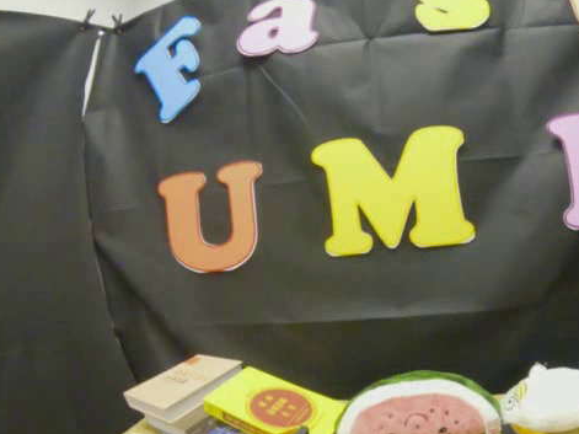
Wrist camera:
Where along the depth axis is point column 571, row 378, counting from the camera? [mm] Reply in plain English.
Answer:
Point column 571, row 378 sits 478 mm from the camera.
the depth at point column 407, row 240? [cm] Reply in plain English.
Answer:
Measured from the camera, point column 407, row 240 is 87.1 cm away.
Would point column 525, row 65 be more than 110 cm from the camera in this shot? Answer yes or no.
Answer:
no
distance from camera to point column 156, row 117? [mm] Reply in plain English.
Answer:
Looking through the camera, point column 156, row 117 is about 1157 mm away.
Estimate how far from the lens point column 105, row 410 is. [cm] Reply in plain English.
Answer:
From where the picture was taken, point column 105, row 410 is about 100.4 cm away.
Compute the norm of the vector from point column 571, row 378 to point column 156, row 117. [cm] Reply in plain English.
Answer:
The direct distance between point column 571, row 378 and point column 156, row 117 works out to 129.5 cm.
